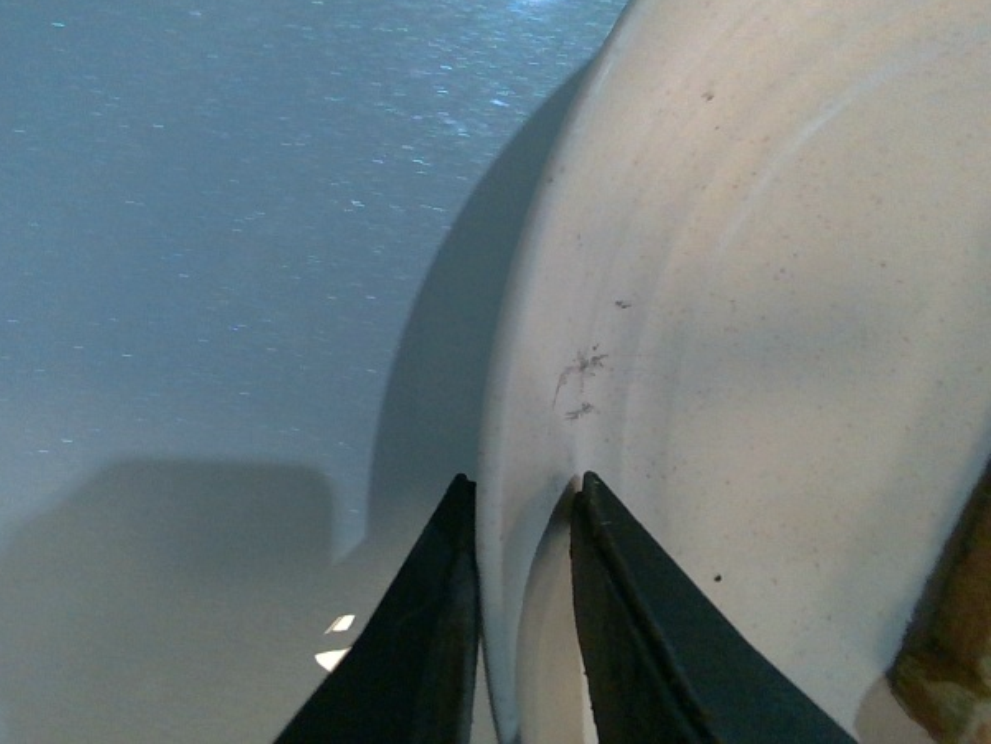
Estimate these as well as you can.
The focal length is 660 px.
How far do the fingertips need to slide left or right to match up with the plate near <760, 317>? 4.0 cm right
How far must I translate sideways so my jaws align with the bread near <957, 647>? 8.0 cm right
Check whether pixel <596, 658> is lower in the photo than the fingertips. yes
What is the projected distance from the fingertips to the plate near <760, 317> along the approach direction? 1.9 cm
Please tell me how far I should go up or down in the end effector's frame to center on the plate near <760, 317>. 2.1 cm up
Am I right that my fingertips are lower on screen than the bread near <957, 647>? no
